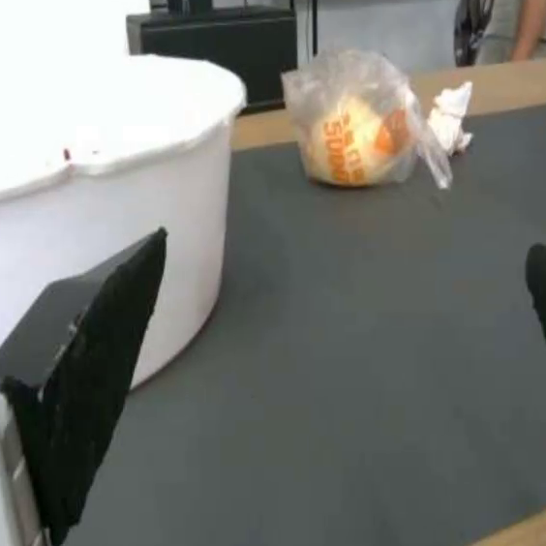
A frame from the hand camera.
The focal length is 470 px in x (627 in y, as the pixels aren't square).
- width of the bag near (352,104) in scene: 9.9 centimetres.
